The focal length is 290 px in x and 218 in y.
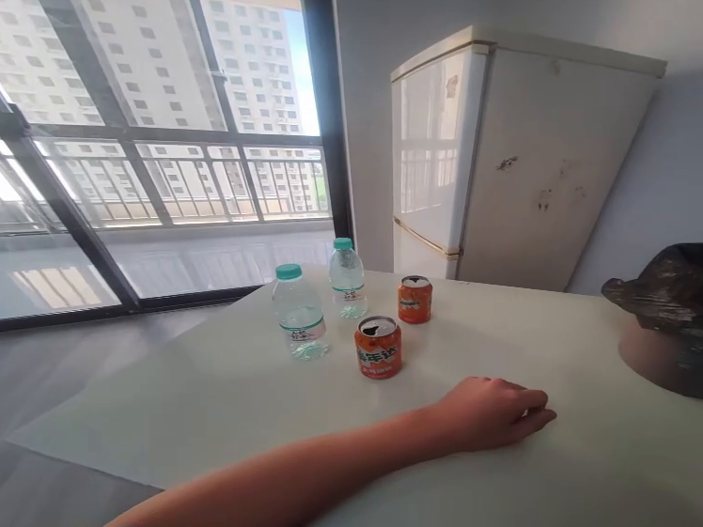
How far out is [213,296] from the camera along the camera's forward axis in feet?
5.429

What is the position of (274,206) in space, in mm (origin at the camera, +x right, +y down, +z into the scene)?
(-745, -782, 3312)

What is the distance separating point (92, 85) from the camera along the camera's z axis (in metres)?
2.161

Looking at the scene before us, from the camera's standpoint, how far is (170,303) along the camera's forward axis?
1783mm

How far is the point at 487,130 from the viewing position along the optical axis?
59.5cm

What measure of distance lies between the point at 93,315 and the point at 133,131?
162.2 cm

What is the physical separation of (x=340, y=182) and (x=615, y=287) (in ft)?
4.863

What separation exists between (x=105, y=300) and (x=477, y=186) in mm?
5733

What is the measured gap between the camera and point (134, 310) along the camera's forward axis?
85.68 inches

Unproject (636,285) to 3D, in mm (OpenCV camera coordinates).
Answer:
(420, 43, 345)

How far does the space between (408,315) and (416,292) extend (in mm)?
69

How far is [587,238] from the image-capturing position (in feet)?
2.754

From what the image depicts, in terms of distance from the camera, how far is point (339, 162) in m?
1.568

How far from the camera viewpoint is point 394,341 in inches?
15.84

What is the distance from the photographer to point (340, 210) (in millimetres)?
1775

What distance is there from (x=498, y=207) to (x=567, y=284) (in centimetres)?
64.1

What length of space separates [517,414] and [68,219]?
2.174 m

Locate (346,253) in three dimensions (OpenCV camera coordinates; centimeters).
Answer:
(-0.5, -2.6, 60.6)
